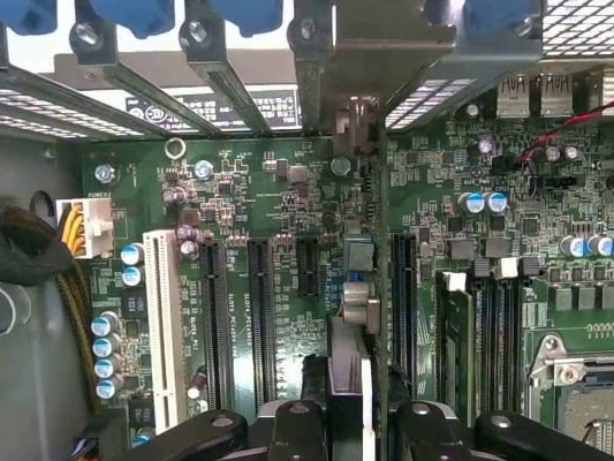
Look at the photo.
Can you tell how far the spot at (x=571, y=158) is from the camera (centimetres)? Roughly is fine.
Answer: The spot at (x=571, y=158) sits about 18 centimeters away.
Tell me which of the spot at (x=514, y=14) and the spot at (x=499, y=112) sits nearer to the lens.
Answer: The spot at (x=514, y=14) is closest.
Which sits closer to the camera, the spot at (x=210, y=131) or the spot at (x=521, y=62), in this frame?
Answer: The spot at (x=521, y=62) is closer to the camera.
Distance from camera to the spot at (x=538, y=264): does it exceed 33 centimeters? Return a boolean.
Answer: False
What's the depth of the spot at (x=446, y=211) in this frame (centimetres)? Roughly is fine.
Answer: It's 19 centimeters away.
